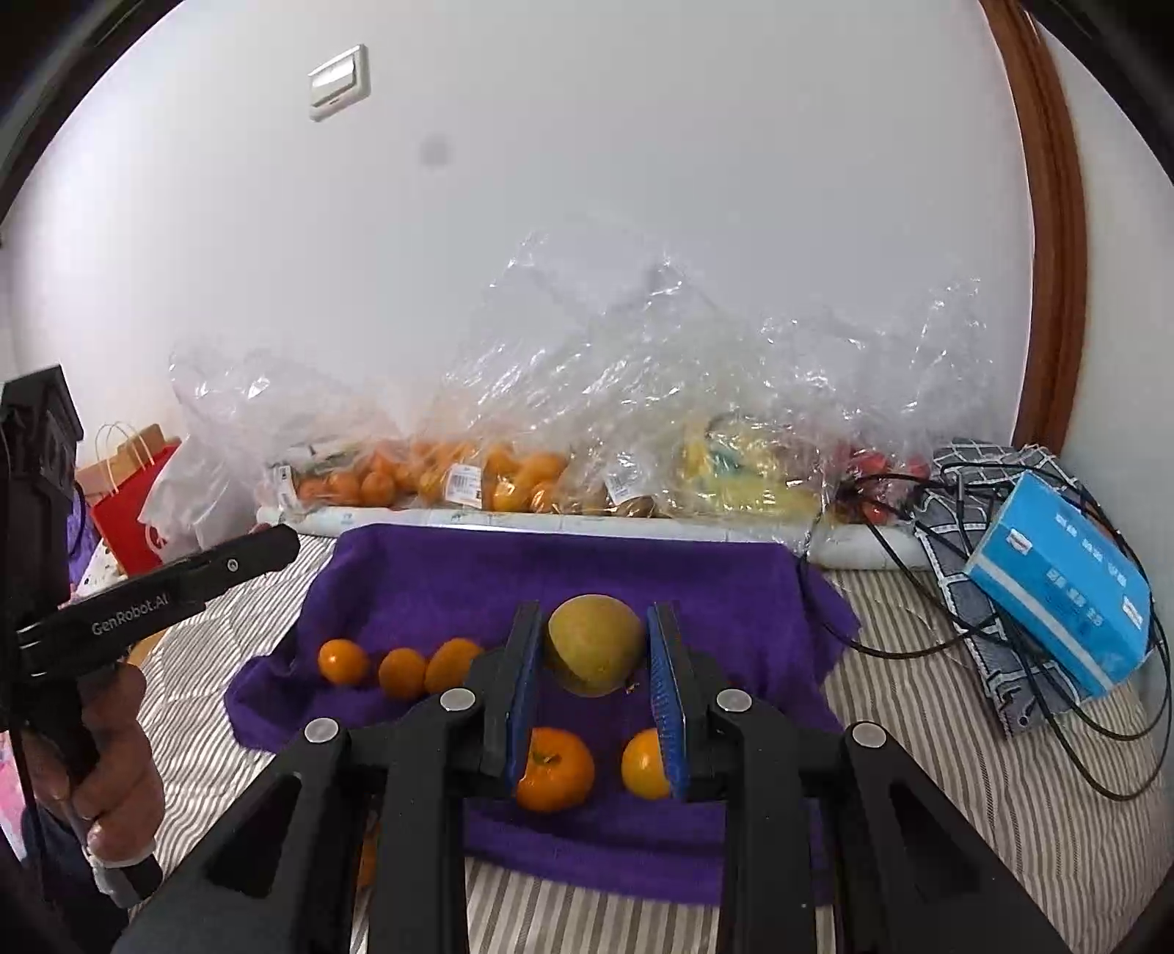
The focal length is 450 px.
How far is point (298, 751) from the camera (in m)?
0.057
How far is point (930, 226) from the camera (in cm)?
29.4
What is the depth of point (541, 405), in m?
0.406
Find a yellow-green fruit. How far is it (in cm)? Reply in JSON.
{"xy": [595, 644], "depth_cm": 10.3}
